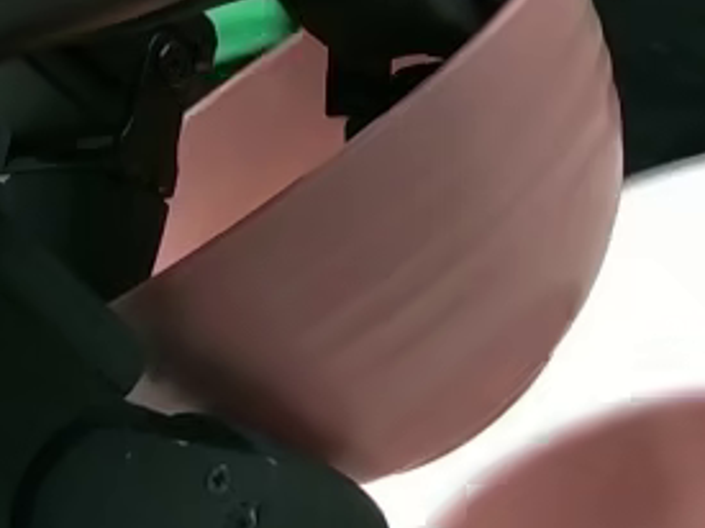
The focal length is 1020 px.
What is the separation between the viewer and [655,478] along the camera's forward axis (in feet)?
0.893

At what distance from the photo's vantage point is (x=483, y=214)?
12.8cm

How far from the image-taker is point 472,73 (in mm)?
120

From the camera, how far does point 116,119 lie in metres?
0.139

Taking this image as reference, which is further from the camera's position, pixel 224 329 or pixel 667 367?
pixel 667 367

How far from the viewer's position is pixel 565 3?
5.25 inches

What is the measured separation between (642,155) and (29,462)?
2.378 feet

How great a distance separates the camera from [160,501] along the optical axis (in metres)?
0.107

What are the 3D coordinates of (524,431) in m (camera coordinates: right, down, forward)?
(0.063, 0.061, 0.373)

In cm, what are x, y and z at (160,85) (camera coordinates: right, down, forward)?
(-2.6, -2.4, 13.9)

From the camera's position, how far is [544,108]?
13.1cm

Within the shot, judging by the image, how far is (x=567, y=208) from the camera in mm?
141

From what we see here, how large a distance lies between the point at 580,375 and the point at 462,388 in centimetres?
26.6

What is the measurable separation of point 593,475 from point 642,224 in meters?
0.257

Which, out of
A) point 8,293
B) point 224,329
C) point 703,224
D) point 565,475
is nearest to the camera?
point 8,293

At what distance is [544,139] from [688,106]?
26.77 inches

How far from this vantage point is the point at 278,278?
0.388ft

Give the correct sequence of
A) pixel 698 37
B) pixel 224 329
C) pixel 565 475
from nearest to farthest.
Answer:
pixel 224 329 < pixel 565 475 < pixel 698 37

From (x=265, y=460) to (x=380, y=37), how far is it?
2.23 inches

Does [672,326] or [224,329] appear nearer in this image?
[224,329]

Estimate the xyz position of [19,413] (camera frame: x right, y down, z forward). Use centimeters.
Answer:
(-3.1, 1.4, 9.8)

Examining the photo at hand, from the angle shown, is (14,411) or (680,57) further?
(680,57)
